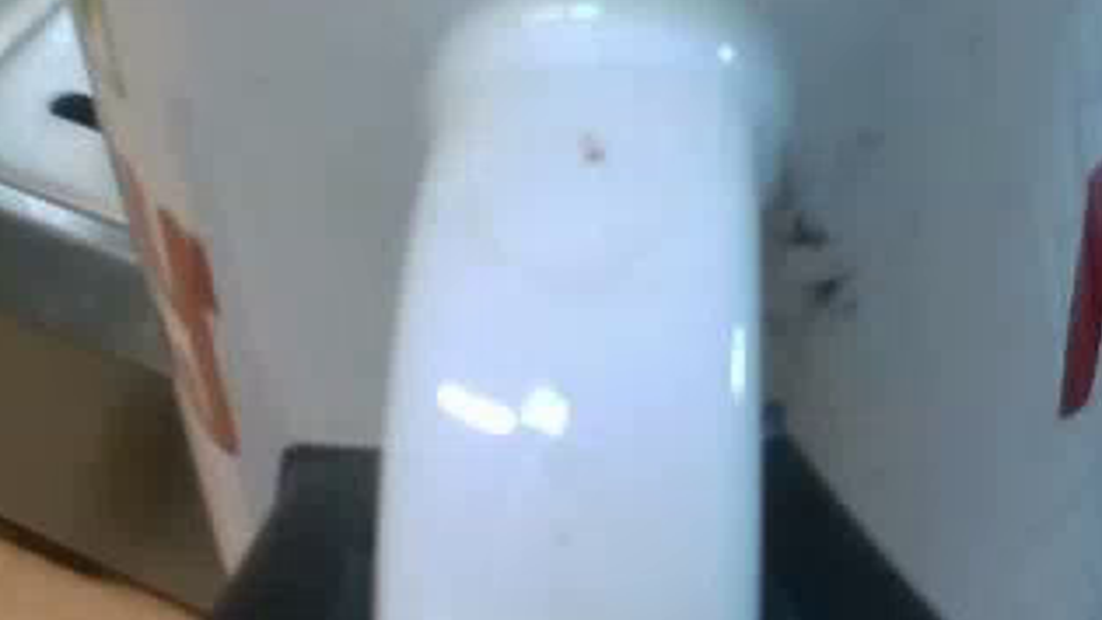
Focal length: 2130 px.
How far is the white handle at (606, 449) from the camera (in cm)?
9.2
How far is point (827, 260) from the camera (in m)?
0.130
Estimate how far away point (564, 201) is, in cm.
9.9
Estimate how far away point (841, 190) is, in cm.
12.6
